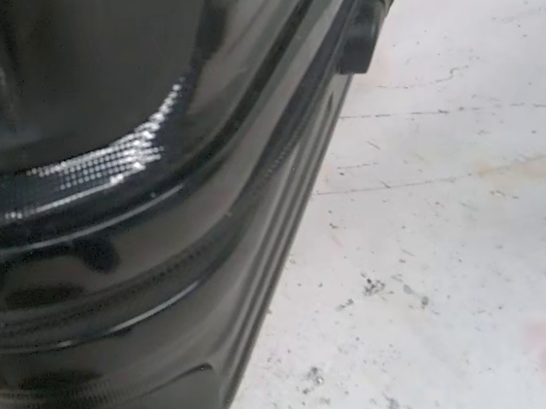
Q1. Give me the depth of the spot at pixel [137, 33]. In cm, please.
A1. 7.3 cm.

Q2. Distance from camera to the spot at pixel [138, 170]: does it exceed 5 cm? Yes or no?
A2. Yes.

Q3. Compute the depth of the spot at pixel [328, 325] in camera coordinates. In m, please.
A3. 0.248 m.

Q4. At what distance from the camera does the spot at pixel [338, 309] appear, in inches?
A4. 10.0 in.

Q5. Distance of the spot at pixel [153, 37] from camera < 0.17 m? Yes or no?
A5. Yes.

